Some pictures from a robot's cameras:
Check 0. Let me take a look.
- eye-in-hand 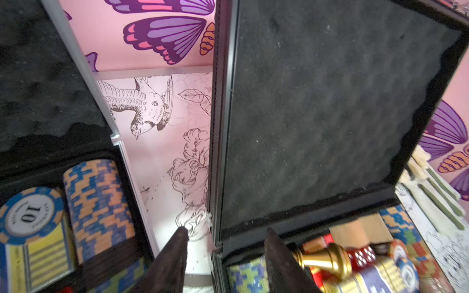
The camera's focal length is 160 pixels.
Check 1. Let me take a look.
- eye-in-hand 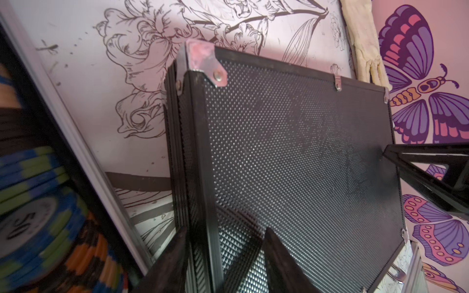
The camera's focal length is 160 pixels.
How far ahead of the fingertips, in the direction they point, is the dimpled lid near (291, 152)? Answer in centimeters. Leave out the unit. 4.0
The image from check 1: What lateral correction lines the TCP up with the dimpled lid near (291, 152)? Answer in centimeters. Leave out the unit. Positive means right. 4.6
